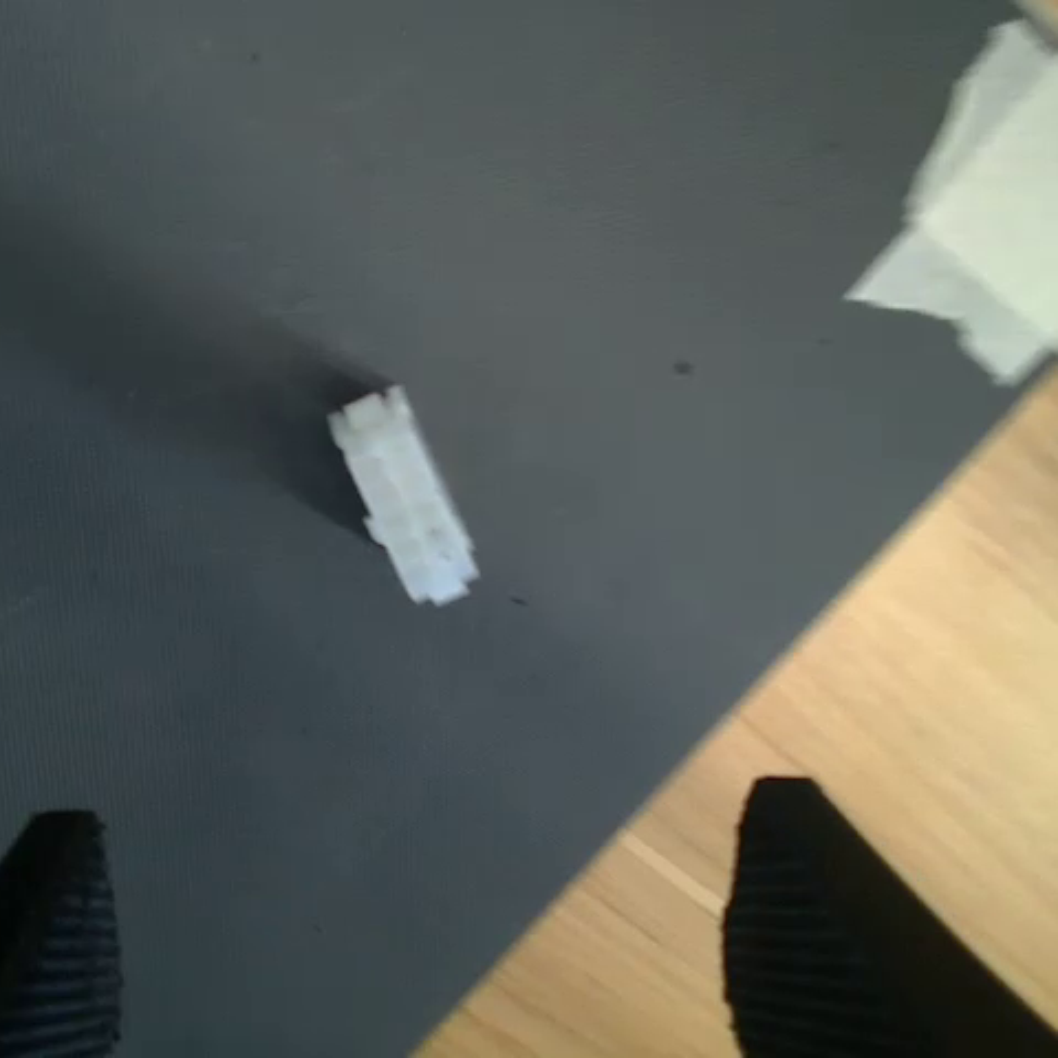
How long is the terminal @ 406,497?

Looks like 31 mm.

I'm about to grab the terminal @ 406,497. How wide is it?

About 12 mm.

